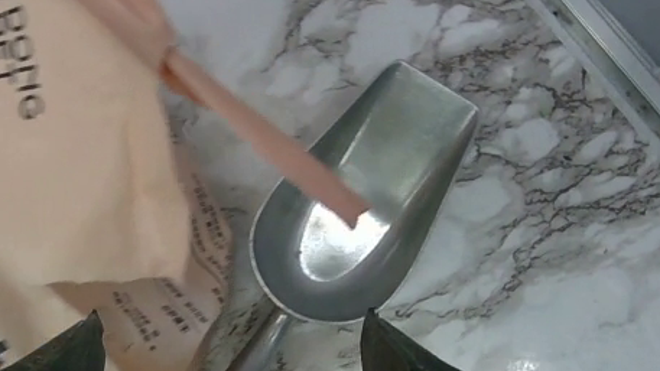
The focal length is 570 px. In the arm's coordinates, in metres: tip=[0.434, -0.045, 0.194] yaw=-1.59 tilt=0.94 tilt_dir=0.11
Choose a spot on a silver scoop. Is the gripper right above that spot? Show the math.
Silver scoop: pixel (397, 145)
Going straight down, the gripper lands at: (289, 314)
Offset right in the picture ~ 0.055 m
Offset up in the picture ~ 0.087 m
Picture right, in the arm's axes = (cos(yaw), sin(yaw)) = (cos(-1.59), sin(-1.59)) = (-0.019, -1.000)
Picture up, in the arm's axes = (-sin(yaw), cos(yaw)) = (1.000, -0.019)
Move = offset right * picture right + offset up * picture up = 0.055 * (-0.019, -1.000) + 0.087 * (1.000, -0.019) = (0.086, -0.057) m
Target = tip + move = (0.434, -0.045) + (0.086, -0.057) = (0.520, -0.102) m
Length of the move = sqrt(0.086**2 + (-0.057)**2) = 0.103 m
Lined up (within 0.02 m)? 0.103 >= 0.02, so no
